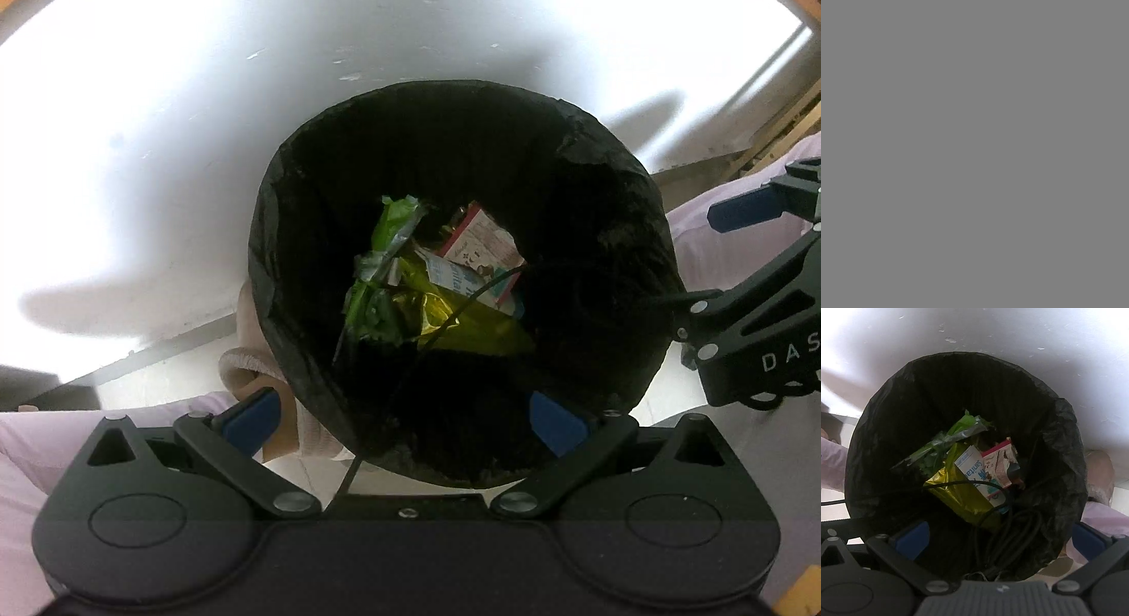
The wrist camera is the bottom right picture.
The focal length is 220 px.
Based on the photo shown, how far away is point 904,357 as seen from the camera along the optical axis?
31.2 cm

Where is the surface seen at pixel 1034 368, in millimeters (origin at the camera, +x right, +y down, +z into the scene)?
(70, -117, 253)

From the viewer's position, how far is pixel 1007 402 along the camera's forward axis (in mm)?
286

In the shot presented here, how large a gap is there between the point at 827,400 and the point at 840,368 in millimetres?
277

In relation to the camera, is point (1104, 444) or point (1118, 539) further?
point (1104, 444)

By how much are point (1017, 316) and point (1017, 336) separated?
3.0cm

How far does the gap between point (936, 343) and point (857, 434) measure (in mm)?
164

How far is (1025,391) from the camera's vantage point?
244 millimetres

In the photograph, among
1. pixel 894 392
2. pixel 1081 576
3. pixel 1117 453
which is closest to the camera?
pixel 1081 576

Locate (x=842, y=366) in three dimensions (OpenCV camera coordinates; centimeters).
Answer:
(-27.5, -19.1, 36.4)

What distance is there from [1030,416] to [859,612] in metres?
0.258

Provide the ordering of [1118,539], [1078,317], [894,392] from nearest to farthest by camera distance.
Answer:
[1118,539] → [1078,317] → [894,392]

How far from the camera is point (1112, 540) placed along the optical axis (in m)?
0.081

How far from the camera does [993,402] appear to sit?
0.305 m

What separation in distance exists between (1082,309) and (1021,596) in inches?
8.29

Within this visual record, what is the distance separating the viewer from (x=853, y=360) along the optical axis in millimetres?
339

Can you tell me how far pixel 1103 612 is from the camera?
3.8cm

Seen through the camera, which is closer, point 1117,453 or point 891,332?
point 891,332

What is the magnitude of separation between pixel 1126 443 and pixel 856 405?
655 millimetres

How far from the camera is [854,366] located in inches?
14.23

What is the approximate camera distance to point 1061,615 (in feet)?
0.131

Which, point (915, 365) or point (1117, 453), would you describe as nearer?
point (915, 365)

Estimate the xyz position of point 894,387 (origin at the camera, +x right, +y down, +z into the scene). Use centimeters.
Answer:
(-11.8, -10.6, 29.3)
